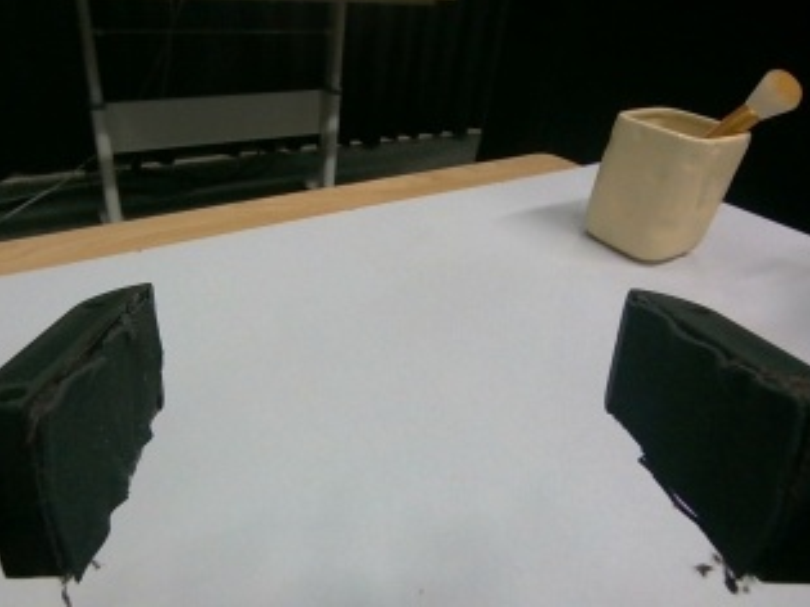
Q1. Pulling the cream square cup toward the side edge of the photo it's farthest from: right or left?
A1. left

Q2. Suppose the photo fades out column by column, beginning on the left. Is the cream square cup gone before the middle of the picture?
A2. no

